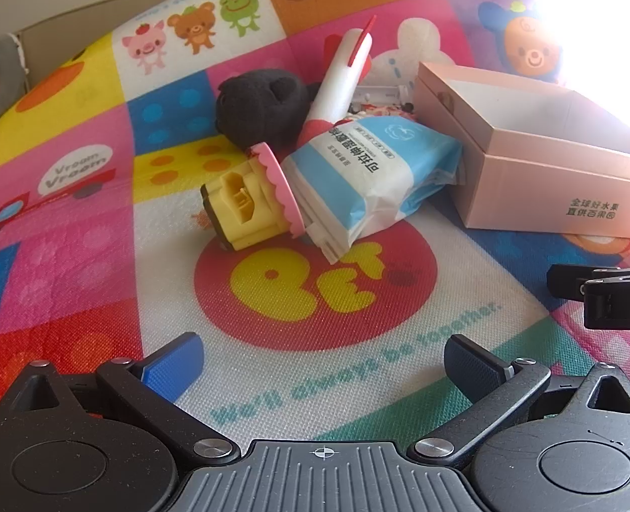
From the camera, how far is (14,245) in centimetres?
21.4

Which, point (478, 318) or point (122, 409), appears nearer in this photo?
point (122, 409)

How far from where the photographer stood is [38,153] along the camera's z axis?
1.090ft

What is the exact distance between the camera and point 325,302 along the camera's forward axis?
179 mm

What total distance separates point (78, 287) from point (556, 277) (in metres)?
0.264

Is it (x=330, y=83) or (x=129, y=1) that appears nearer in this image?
(x=330, y=83)

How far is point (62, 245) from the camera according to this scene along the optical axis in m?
0.212

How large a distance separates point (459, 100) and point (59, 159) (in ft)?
1.285

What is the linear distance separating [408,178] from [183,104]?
0.282 metres

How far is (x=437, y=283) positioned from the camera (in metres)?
0.189

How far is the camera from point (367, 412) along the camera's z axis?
0.440 ft

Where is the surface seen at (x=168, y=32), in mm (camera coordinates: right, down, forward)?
(-173, -259, 358)

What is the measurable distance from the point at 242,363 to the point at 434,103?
24.2cm

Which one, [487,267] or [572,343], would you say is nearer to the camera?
[572,343]

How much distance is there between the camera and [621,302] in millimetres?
121

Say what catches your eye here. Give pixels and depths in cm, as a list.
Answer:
- white-and-red rocket toy [345, 72]: 30.0 cm
- blue-and-white tissue pack [362, 183]: 19.7 cm
- pink frilled lid [279, 188]: 18.2 cm
- pink cardboard box [568, 198]: 21.1 cm
- cartoon-print mat [71, 238]: 21.8 cm
- black sock ball [262, 105]: 27.4 cm

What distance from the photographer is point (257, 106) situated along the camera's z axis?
27.3cm

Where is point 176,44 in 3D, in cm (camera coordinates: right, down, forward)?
(-16.1, -24.1, 36.1)
